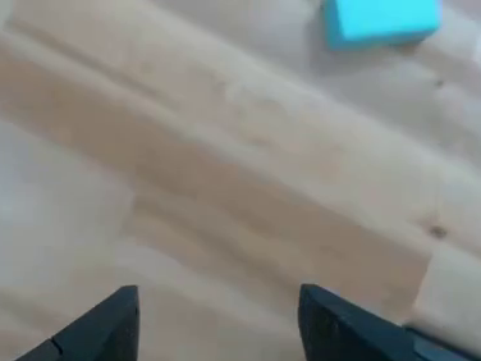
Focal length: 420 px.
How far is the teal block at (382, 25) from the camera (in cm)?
23.5
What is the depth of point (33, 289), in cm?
20.9
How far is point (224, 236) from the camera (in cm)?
22.5
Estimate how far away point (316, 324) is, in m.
0.094
